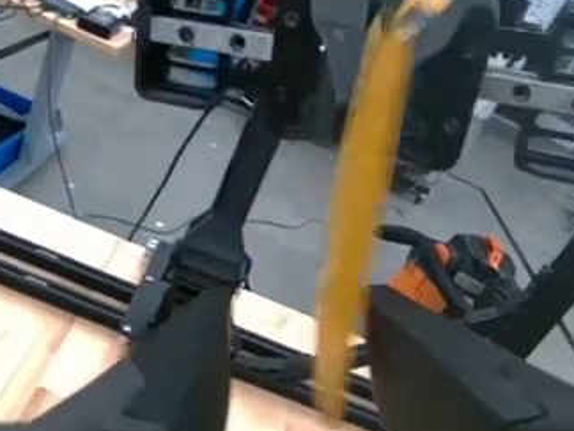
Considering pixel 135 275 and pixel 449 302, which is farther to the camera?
pixel 449 302

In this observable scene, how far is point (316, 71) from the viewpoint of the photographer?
7.97 inches

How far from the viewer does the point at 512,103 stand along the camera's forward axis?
0.674ft

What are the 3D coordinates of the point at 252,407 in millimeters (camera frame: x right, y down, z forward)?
(-42, 229, 684)

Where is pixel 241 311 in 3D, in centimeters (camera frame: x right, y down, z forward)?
(-6.5, 13.6, 81.6)

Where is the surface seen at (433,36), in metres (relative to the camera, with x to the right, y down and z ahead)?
(0.045, -0.056, 0.182)

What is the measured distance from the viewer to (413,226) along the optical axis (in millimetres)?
3599

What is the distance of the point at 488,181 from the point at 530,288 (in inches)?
175.87

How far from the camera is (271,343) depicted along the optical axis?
0.761 meters

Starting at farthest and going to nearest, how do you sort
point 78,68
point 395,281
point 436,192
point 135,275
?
point 436,192 → point 78,68 → point 395,281 → point 135,275

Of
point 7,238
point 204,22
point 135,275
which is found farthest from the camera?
point 135,275

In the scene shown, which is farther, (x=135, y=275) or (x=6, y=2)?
(x=6, y=2)

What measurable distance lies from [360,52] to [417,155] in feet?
0.148

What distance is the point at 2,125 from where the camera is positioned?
2.215m

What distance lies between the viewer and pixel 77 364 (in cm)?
61.8

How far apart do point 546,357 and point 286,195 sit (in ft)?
5.298

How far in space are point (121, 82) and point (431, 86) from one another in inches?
145.82

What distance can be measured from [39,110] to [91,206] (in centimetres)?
43.2

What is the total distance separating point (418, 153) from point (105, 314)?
22.19 inches

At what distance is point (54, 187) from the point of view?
233.9 cm

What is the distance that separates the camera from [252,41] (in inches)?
8.40

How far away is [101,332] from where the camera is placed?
672 millimetres

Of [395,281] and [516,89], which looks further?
[395,281]
